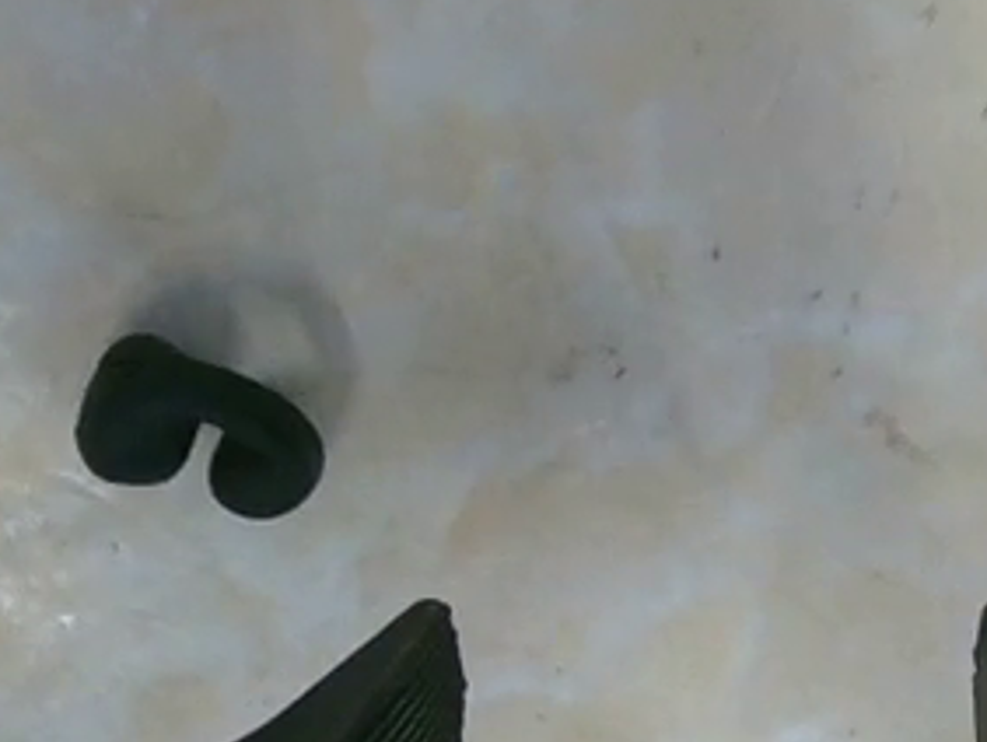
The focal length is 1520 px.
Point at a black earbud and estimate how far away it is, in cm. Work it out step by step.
Location: (166, 393)
Opposite edges: (89, 389), (309, 490)
Apparent size = √((309 − 89)² + (490 − 389)²) = 242 px
Physical size ≈ 2.7 cm
Depth = focal length × physical size / apparent size = 1520 × 2.7 / 242 = 17.0 cm
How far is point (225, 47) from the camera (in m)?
0.16
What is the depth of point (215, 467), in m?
0.18
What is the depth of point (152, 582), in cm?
18.3
